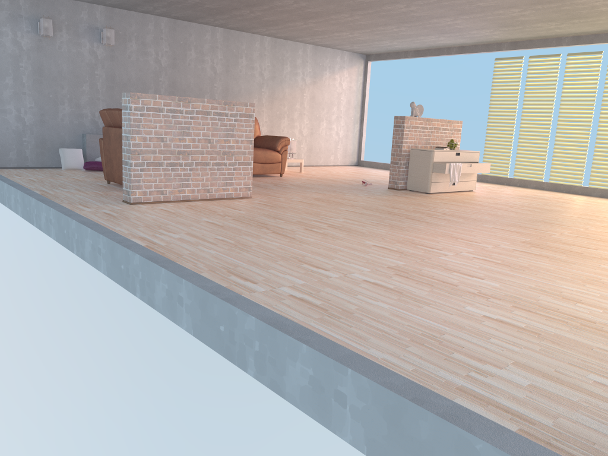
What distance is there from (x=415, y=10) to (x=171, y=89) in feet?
13.9

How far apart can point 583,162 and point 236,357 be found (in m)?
8.08

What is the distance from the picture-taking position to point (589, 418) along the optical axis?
1.63 metres

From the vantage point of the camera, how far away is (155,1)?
7532 millimetres

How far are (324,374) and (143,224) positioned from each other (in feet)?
9.52

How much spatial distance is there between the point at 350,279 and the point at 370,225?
69.7 inches

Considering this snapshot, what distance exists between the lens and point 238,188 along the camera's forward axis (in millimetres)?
5852

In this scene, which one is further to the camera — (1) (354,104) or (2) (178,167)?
(1) (354,104)

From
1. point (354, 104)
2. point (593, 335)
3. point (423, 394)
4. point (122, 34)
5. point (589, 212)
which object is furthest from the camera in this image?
point (354, 104)

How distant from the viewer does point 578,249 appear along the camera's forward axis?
165 inches

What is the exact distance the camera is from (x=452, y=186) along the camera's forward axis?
303 inches

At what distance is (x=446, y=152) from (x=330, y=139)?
4.40 meters

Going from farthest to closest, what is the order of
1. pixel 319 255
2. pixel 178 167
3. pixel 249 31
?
1. pixel 249 31
2. pixel 178 167
3. pixel 319 255

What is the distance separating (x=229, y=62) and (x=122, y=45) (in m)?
1.98

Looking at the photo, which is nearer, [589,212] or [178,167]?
[178,167]

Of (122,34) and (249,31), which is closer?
(122,34)

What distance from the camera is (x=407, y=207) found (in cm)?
596

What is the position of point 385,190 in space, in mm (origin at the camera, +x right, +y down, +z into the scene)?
(1152, -527, 7484)

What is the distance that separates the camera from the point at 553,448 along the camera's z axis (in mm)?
1460

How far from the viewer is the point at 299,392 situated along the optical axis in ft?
5.79

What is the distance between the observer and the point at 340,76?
11.4m

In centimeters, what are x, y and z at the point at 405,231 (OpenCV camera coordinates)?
(87, 3, 450)

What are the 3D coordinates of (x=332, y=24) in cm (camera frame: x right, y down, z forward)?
(46, -327, 845)
